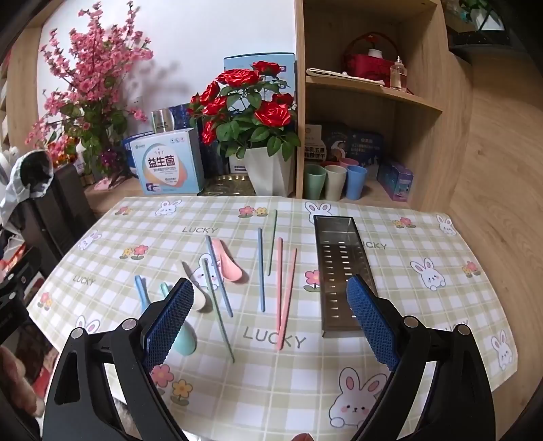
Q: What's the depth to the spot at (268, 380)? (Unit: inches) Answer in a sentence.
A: Measured from the camera, the spot at (268, 380) is 8.9 inches away.
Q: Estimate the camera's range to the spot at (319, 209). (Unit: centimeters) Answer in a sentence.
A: Looking through the camera, the spot at (319, 209) is about 56.2 centimeters away.
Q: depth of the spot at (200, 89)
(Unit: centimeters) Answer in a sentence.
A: The distance between the lens and the spot at (200, 89) is 75.6 centimeters.
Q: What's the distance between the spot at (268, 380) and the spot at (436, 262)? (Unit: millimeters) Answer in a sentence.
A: The distance of the spot at (268, 380) from the spot at (436, 262) is about 453 millimeters.
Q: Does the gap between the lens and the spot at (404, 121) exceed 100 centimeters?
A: no
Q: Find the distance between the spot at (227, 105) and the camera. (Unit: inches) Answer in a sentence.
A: Along the camera's viewing axis, the spot at (227, 105) is 16.3 inches out.
